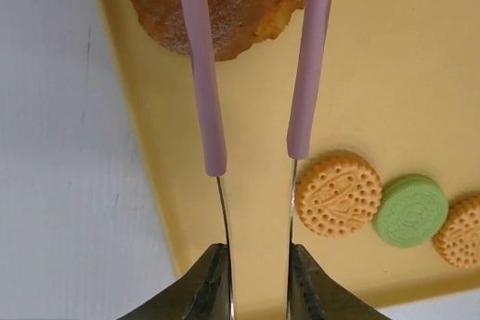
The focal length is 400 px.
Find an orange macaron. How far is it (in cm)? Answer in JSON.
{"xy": [338, 195], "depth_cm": 22.0}
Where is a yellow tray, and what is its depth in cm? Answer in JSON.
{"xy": [423, 70], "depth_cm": 20.4}
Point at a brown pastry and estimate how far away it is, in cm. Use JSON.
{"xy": [238, 15], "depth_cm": 16.7}
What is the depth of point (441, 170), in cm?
23.3
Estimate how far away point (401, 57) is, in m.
0.200
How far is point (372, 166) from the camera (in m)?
0.226
